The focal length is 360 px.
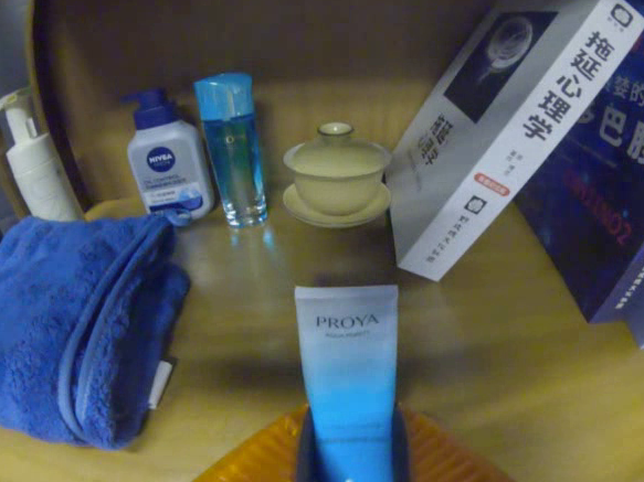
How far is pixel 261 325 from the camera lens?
21.1 cm

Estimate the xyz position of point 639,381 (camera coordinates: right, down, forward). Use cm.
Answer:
(19.2, 9.3, 14.0)

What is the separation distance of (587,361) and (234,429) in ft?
0.673

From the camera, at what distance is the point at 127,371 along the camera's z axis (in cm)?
14.9

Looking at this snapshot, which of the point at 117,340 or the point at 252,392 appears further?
the point at 252,392

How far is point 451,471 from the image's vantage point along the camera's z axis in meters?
0.080

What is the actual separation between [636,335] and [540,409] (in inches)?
4.13

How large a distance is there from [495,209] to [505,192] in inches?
0.52

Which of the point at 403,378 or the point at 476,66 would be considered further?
the point at 476,66

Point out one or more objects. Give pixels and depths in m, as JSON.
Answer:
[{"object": "wooden countertop", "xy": [526, 361], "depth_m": 0.170}]

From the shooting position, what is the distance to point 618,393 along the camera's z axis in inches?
5.42

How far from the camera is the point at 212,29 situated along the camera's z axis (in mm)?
256

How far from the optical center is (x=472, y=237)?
20.5cm

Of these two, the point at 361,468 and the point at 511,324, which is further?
the point at 511,324

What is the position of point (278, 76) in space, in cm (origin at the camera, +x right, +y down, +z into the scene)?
(-4.1, -17.0, 29.3)

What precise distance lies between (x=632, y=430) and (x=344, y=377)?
0.561 ft

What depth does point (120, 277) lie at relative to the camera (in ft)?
0.565

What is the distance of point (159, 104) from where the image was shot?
24.6 cm
